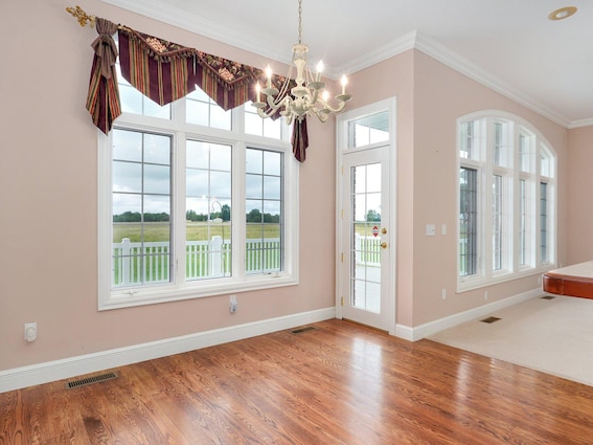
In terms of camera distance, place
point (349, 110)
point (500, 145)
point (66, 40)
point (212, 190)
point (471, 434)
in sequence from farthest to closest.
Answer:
point (500, 145) → point (349, 110) → point (212, 190) → point (66, 40) → point (471, 434)

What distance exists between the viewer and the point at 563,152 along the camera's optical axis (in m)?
7.03

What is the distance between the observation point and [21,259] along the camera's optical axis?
8.53 feet

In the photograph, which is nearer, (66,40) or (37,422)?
(37,422)

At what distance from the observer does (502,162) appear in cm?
549

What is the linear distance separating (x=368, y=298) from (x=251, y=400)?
7.00ft

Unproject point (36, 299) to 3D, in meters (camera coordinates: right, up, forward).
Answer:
(-1.95, -0.58, 2.66)

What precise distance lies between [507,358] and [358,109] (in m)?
3.03

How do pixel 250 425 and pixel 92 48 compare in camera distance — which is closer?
pixel 250 425

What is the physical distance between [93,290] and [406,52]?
378cm

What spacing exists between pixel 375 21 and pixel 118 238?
311cm

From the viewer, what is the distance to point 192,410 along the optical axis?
2370 mm

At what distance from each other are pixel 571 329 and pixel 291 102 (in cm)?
419

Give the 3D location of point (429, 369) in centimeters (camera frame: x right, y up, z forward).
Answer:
(112, -123, 308)

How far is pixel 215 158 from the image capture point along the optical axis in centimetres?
373

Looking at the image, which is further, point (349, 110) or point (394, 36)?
point (349, 110)

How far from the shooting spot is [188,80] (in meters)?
3.36

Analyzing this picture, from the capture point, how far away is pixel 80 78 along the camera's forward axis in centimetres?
284

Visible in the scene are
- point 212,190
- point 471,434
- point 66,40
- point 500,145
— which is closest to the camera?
point 471,434

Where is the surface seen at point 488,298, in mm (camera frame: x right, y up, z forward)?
(2580, -1025, 4926)

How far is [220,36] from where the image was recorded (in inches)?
141

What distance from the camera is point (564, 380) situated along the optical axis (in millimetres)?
2904

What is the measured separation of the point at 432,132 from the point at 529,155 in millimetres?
3081
